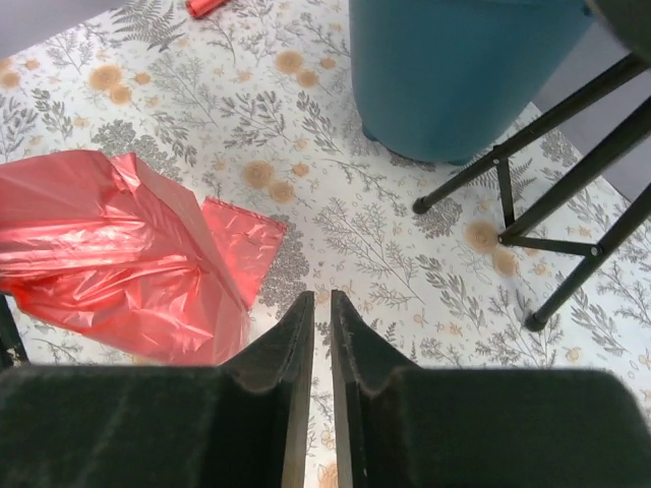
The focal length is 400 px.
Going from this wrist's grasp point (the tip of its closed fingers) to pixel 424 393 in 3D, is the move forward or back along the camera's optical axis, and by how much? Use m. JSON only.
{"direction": "back", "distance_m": 0.111}

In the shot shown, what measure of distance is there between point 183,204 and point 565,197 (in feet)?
1.036

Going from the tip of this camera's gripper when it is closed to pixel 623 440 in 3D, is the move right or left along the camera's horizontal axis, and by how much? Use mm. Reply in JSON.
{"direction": "right", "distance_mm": 24}

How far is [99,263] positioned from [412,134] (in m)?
0.368

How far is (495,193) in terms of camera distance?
0.497 meters

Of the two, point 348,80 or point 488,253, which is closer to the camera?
point 488,253

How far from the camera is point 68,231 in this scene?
0.141m

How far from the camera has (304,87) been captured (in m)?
0.553

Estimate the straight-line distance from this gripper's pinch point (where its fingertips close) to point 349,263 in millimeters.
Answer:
326

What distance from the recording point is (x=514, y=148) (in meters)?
0.316

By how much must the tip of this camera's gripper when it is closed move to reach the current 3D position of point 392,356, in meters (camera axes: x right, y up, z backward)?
(0.016, -0.004, 0.062)

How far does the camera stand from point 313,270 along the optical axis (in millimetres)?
472

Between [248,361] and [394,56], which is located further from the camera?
[394,56]

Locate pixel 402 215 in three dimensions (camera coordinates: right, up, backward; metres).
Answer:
(0.094, 0.041, -0.491)

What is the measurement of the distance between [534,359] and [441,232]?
17.3cm

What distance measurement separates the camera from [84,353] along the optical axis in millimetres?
449

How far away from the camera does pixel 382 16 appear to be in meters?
0.318

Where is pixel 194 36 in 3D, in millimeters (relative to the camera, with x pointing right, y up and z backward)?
(-195, 315, -588)

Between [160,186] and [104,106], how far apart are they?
47.5cm

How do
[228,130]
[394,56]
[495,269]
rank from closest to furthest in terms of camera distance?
[394,56]
[495,269]
[228,130]

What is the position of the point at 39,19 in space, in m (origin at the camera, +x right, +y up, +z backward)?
(-0.443, 0.354, -0.612)

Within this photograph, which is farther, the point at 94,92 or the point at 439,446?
the point at 94,92

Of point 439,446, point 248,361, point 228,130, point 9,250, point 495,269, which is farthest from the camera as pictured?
point 228,130

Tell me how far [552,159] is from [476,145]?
0.455 feet

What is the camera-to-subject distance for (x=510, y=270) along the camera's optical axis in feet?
1.528

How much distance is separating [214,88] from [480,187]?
384 millimetres

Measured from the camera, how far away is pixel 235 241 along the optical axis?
1.591 ft
